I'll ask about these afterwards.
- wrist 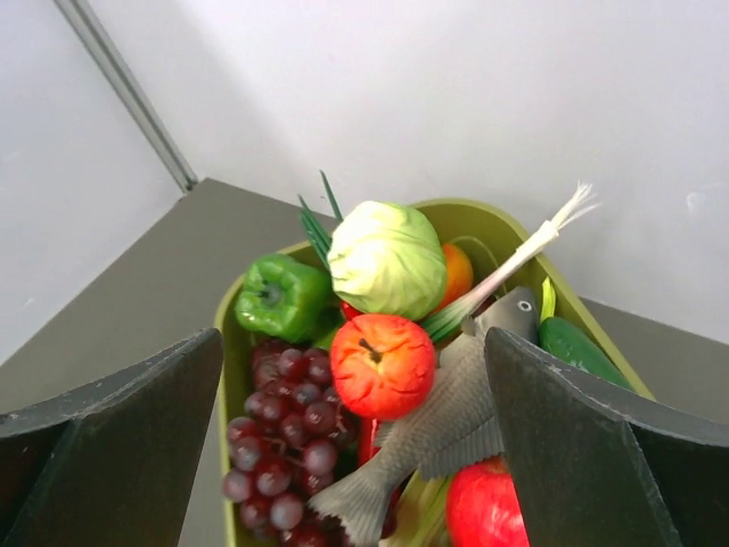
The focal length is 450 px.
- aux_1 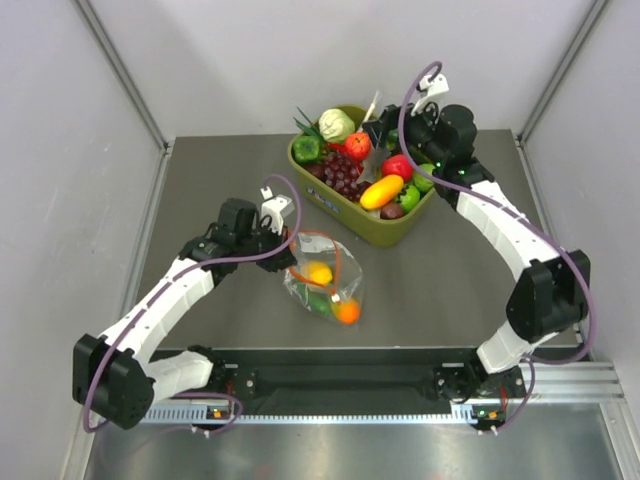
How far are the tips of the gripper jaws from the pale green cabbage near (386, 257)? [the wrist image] 17.4 centimeters
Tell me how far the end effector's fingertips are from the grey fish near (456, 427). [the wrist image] 15.9 centimeters
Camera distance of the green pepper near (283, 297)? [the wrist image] 36.6 centimeters
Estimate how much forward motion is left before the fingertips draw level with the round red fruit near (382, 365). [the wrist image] 4.6 centimeters
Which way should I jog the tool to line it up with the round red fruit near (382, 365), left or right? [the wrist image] Right
